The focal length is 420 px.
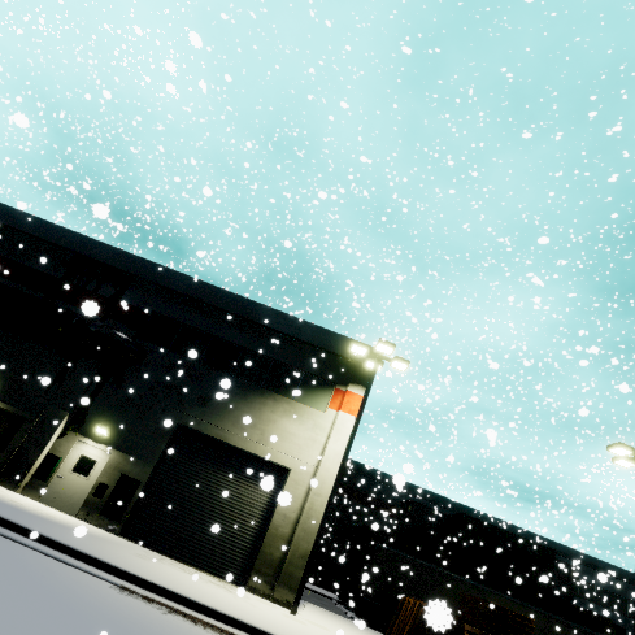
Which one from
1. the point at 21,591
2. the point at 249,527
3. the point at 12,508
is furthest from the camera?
the point at 249,527

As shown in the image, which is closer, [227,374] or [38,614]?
[38,614]

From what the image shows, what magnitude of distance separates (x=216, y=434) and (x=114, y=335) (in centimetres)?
585

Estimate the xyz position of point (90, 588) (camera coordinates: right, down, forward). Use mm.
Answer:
(-4275, 5143, 7314)

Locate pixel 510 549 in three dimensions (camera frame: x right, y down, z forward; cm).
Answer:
(1254, 1524, 2587)

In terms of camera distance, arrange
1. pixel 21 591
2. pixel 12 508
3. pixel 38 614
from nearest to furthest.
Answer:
1. pixel 38 614
2. pixel 21 591
3. pixel 12 508

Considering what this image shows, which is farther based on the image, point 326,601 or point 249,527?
point 326,601

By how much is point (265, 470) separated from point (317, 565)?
74.4 ft

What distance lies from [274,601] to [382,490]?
25.2 meters

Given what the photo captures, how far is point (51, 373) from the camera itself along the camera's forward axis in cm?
1704

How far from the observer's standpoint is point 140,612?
7.18 metres

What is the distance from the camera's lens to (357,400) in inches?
703

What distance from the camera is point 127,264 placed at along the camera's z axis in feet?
64.9

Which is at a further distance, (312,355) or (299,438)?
(312,355)

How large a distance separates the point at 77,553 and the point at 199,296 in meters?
12.2

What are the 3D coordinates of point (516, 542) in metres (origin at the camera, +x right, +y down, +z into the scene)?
(12.99, 14.87, 26.14)

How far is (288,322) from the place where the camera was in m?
19.3

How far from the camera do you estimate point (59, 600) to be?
6047mm

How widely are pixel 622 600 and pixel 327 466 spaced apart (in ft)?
124

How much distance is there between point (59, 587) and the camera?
6661 mm

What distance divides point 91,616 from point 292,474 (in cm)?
1070

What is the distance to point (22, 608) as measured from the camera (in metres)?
5.21

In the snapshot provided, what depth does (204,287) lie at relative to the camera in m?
19.6
